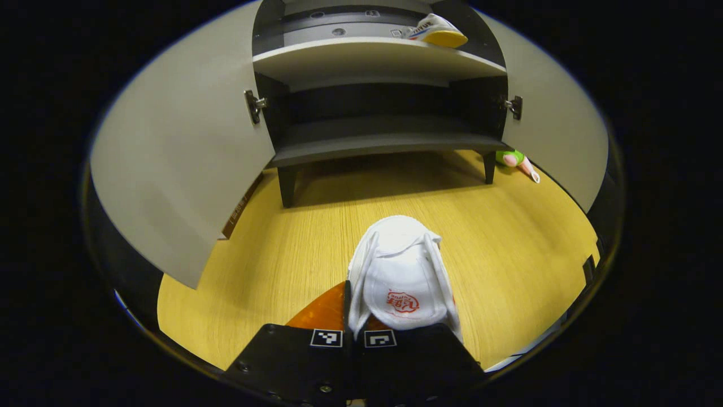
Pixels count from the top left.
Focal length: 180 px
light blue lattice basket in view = No
